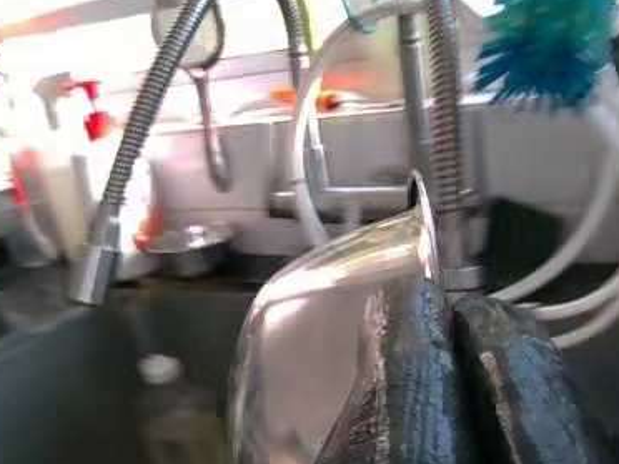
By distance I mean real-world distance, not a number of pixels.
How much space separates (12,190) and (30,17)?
0.637 ft

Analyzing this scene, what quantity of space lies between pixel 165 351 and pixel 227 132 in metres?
0.226

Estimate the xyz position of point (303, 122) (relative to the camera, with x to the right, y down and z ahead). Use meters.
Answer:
(-0.004, -0.087, 0.533)

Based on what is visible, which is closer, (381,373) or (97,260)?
(381,373)

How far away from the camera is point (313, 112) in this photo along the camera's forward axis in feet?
1.757

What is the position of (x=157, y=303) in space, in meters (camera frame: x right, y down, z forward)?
(-0.147, 0.070, 0.659)

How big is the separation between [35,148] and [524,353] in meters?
0.803

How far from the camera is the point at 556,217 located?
473 millimetres

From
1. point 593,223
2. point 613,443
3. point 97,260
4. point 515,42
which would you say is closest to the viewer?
point 613,443

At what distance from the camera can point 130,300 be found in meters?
0.670

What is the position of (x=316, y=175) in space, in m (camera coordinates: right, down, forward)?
(0.007, -0.046, 0.545)

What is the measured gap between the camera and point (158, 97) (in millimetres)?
403

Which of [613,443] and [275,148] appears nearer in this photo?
[613,443]

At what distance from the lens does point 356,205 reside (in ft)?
1.607

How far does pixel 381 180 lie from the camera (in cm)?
55.1

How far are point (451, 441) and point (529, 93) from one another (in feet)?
0.898

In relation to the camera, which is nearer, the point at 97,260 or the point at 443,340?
the point at 443,340

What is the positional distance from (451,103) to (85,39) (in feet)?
1.733

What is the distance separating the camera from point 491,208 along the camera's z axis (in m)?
0.493

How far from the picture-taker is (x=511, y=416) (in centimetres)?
6.3

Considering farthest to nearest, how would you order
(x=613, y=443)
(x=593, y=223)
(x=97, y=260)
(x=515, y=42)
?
(x=593, y=223) → (x=97, y=260) → (x=515, y=42) → (x=613, y=443)

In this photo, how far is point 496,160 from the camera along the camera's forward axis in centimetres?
48.5

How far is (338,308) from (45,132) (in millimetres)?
680
